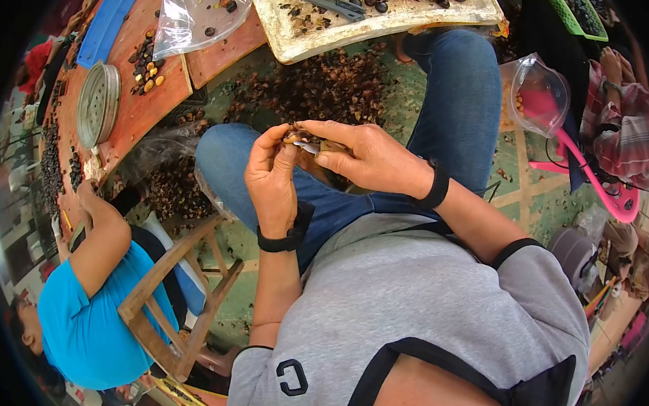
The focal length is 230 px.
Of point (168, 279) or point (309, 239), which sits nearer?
point (309, 239)

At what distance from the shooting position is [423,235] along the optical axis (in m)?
0.30

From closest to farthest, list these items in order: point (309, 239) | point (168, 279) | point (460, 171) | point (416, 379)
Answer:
point (416, 379)
point (460, 171)
point (309, 239)
point (168, 279)

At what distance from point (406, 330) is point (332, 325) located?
0.07m

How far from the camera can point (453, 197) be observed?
0.23 m

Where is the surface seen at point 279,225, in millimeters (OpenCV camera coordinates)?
(-58, 28, 288)

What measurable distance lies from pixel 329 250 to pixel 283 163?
0.17m

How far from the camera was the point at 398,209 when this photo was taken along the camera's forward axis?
371 mm

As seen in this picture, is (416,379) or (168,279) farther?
(168,279)

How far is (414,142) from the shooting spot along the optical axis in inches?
14.10

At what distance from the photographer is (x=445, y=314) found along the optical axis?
0.526 ft

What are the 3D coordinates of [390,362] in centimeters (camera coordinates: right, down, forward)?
(5.6, 14.0, 15.7)

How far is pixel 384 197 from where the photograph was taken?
0.42 meters

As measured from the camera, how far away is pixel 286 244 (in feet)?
1.00

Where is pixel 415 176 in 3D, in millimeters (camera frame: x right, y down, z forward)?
(97, -29, 228)

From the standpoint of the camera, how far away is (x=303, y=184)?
42.6 centimetres

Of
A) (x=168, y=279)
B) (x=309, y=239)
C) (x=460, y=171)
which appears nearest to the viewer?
(x=460, y=171)

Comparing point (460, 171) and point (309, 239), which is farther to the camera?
point (309, 239)

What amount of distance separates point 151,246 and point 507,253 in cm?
83.4

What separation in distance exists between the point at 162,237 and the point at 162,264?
0.459 feet

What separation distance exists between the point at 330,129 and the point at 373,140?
0.155 feet

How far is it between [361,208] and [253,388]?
0.33 metres

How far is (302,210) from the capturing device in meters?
0.36
